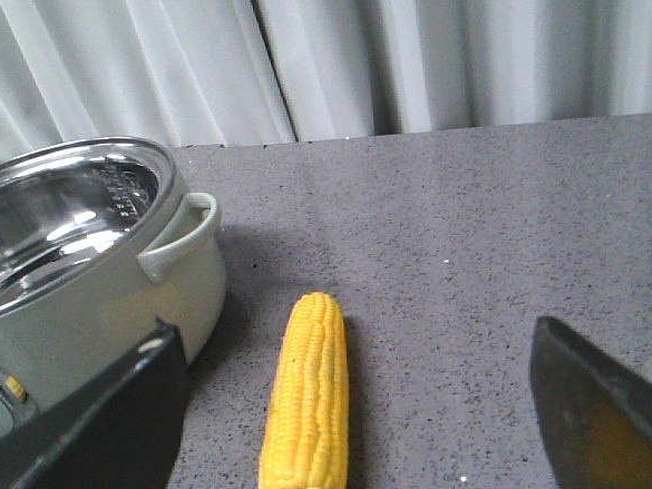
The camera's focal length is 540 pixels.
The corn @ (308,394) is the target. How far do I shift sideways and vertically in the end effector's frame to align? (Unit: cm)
The gripper should go 2.5 centimeters to the left and 14.4 centimeters down.
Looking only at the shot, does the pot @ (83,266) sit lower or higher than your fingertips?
In the shot, the pot @ (83,266) appears higher than the fingertips.
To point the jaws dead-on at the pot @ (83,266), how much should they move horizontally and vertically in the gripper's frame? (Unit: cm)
Aligning the claw with the pot @ (83,266) in the gripper's own frame takes 15.7 centimeters to the left and 7.3 centimeters down.
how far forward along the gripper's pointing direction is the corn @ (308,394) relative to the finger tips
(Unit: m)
About 0.165 meters along the axis.
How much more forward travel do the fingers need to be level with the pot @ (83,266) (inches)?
Approx. 7.6 inches.
